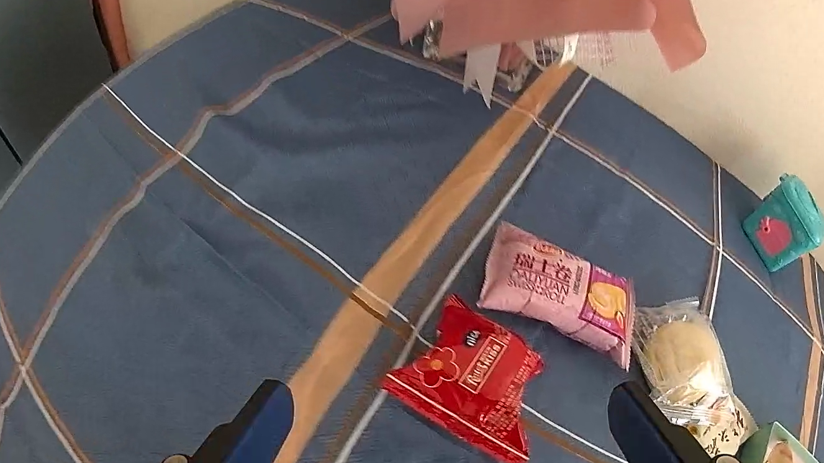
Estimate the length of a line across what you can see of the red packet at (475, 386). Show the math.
Actual span ≈ 5.5 cm
Edge pixels: (448, 431), (511, 331)
Span in the image = √((511 − 448)² + (431 − 331)²) = 118 px
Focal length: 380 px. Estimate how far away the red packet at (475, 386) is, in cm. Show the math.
Distance = focal length × actual span ÷ span in the image = 380 × 5.5 ÷ 118 = 17.7 cm
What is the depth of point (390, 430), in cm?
18.6
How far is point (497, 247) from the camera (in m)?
0.22
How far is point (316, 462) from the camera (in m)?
0.17
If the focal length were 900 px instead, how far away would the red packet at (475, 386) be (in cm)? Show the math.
Distance = focal length × actual span ÷ span in the image = 900 × 5.5 ÷ 118 = 41.9 cm
